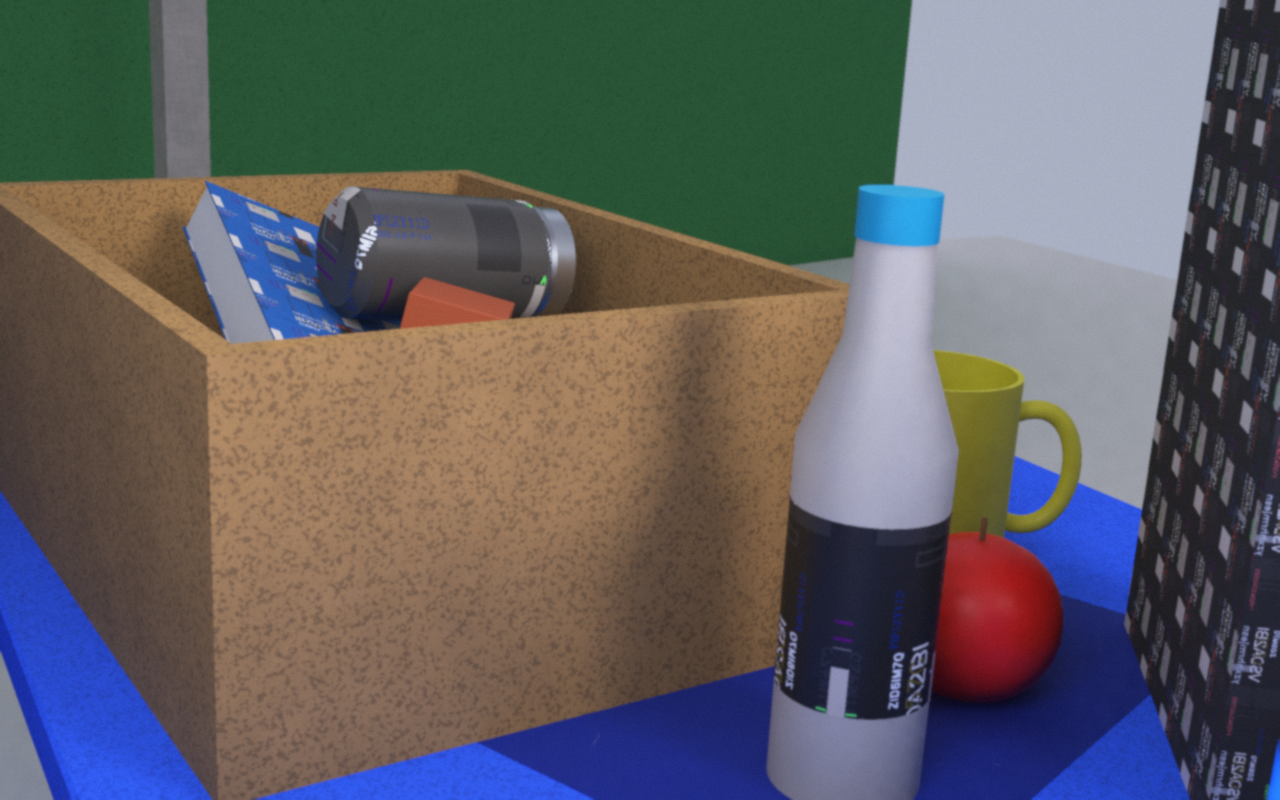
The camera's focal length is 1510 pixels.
Work out whether the bottle at (x=868, y=527) or the jar at (x=443, y=248) is the more distant one.
the jar
what is distance of the spot at pixel (x=436, y=25) to the camera
4509 millimetres
What is the true 3D distance from the bottle at (x=868, y=527) to the jar at (x=443, y=248)?
294 millimetres
What is the depth value of the spot at pixel (x=111, y=253)?
859 millimetres
Could you work out the distance between the spot at pixel (x=382, y=313) and the spot at pixel (x=428, y=334)?
201 millimetres
